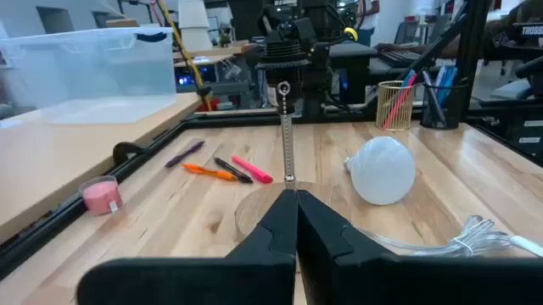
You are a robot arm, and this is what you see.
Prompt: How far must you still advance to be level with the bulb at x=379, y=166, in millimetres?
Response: 234 mm.

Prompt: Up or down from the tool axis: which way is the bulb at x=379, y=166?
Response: You'd move down.

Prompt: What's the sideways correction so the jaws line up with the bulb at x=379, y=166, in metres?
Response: Maybe 0.126 m right.

